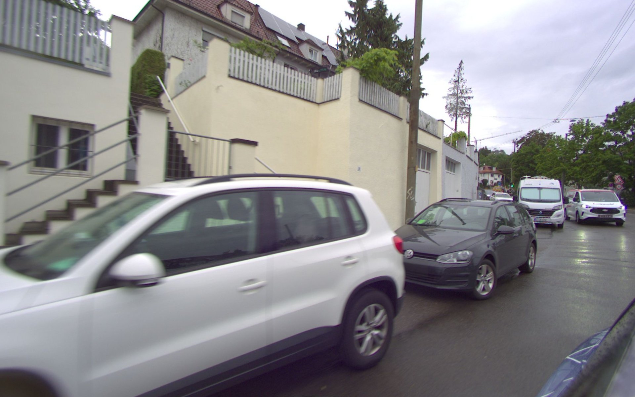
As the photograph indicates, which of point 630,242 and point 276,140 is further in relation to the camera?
point 630,242

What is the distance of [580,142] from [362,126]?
54.5 meters

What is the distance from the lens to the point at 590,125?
4680 centimetres

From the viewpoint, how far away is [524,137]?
7569cm

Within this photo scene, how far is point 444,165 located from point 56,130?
1315cm

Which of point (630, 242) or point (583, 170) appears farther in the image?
point (583, 170)

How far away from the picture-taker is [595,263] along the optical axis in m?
7.50

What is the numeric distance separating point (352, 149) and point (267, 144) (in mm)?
2262

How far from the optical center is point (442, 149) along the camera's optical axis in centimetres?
1395

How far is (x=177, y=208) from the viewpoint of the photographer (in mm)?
2032

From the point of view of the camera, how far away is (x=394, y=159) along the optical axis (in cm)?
1057

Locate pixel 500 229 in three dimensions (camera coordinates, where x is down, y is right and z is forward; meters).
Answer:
(0.54, 3.10, 5.43)

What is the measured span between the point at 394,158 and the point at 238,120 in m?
5.21

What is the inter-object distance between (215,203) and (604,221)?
24.0 metres

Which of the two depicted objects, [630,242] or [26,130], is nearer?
[26,130]

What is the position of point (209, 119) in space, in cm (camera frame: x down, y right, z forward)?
(-168, -242, 766)

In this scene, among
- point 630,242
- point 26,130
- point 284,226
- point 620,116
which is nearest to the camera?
point 284,226

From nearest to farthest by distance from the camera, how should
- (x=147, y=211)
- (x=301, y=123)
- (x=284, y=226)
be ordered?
(x=147, y=211)
(x=284, y=226)
(x=301, y=123)

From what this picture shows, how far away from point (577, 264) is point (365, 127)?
19.5 feet

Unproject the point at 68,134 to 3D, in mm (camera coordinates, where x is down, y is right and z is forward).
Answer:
(-1034, -4372, 5868)

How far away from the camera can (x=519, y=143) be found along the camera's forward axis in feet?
254

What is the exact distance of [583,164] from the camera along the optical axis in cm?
5020

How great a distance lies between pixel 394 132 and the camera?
10.6 m
